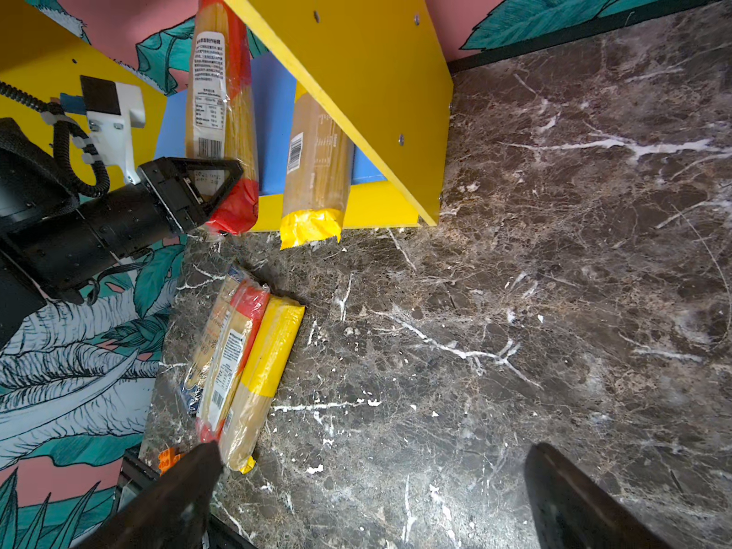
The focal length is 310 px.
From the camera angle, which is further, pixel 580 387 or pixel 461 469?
pixel 461 469

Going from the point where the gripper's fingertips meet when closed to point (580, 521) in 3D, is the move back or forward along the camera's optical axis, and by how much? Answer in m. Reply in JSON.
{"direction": "back", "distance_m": 0.026}

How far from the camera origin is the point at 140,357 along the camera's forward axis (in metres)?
0.715

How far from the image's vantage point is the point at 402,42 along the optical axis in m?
0.309

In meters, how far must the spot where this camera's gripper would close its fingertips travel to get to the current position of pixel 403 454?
0.333

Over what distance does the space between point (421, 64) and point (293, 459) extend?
526mm

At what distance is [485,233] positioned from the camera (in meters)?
0.389

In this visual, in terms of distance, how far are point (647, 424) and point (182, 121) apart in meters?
0.742

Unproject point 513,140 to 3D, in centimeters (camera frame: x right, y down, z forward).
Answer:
(19.0, -16.0, 39.7)

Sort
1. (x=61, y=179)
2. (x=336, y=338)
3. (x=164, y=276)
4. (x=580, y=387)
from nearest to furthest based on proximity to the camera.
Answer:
(x=61, y=179) → (x=580, y=387) → (x=336, y=338) → (x=164, y=276)

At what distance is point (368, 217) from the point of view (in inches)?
18.64

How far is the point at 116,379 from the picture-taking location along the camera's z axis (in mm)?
678

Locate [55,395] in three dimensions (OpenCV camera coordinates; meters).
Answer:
(-0.599, 0.217, 0.595)

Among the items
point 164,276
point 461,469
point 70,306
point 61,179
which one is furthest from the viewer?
point 164,276

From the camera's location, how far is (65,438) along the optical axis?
0.610m

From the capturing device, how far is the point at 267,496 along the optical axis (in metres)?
0.475

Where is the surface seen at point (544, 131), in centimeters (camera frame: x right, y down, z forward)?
(21.9, -16.4, 37.9)

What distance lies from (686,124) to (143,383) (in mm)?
1018

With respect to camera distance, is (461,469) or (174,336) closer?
(461,469)

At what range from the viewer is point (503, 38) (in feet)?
1.452

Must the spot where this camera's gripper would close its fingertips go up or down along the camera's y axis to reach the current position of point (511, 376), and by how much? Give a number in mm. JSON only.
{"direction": "down", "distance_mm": 54}

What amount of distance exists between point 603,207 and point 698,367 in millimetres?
164

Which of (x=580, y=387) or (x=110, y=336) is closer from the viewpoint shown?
(x=580, y=387)

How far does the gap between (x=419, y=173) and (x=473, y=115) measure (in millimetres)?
146

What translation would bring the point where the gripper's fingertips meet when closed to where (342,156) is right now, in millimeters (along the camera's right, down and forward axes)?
(-25, -166, 227)

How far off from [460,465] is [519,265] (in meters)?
0.227

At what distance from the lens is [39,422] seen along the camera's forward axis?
0.579 m
